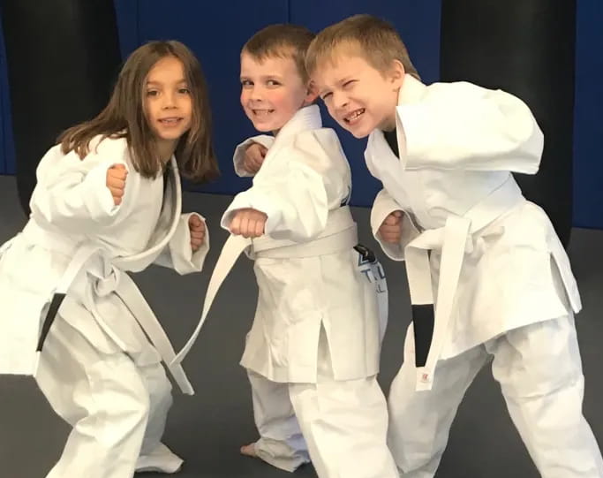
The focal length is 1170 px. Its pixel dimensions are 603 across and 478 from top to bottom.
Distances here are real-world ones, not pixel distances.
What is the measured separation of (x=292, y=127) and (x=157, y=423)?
0.75 m

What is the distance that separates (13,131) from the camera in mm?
4716

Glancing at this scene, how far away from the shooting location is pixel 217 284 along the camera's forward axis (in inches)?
98.1

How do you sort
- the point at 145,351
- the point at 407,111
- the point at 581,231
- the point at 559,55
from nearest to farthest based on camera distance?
the point at 407,111, the point at 145,351, the point at 559,55, the point at 581,231

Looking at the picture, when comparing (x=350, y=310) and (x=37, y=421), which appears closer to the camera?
(x=350, y=310)

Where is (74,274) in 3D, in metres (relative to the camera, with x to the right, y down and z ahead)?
(-0.46, 0.07, 2.40)

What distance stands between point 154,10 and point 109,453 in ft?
11.5

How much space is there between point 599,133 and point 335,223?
2.61m

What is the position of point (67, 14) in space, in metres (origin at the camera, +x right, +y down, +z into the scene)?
(-0.89, -0.85, 4.45)

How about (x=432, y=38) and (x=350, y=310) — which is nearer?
(x=350, y=310)

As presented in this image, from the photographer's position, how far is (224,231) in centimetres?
487

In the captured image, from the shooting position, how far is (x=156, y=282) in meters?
4.31

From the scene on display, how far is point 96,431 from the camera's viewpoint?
94.3 inches

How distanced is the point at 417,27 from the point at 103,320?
2.90 meters

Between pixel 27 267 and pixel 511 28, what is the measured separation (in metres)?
1.98

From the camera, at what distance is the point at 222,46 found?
539 centimetres

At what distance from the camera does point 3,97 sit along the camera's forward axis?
603 cm

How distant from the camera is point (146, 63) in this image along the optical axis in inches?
97.7

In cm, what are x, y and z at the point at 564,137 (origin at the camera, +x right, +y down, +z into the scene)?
(88, -34, 392)

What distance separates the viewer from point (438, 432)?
2471mm

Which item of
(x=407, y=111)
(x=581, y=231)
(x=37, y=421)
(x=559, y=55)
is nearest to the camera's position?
(x=407, y=111)

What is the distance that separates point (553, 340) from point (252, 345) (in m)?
0.72
